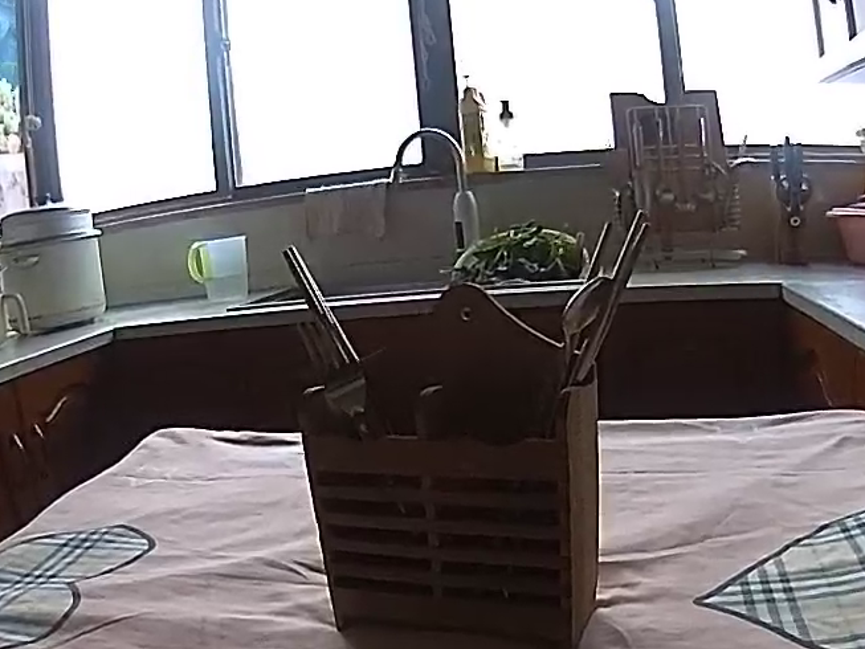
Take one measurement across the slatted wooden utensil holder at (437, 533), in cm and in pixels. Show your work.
Actual size: about 15.4 cm
Opposite edges: (324, 563), (598, 513)
Size in pixels = sqrt((598 - 324)^2 + (563 - 513)^2) = 279 px
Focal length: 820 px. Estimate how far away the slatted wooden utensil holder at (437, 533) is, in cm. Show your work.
Depth = focal length * actual size / size in pixels = 820 * 15.4 / 279 = 45.3 cm
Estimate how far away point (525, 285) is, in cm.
161.2
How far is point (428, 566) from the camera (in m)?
0.432
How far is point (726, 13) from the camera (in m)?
1.962
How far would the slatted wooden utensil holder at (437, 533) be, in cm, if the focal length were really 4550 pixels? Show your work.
Depth = focal length * actual size / size in pixels = 4550 * 15.4 / 279 = 251.1 cm
